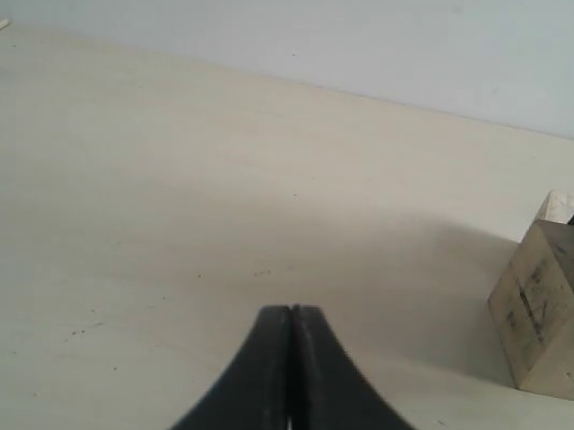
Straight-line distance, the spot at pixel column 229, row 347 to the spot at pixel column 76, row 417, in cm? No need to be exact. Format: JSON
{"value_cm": 9}
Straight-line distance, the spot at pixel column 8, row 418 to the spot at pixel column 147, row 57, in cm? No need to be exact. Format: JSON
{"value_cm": 48}
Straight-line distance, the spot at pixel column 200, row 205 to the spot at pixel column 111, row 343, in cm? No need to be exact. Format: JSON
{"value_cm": 15}
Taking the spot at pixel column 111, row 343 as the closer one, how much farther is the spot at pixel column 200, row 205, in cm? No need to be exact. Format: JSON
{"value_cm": 12}
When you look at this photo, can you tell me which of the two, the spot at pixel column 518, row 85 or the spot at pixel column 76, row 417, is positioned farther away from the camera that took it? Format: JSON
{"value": "spot at pixel column 518, row 85"}
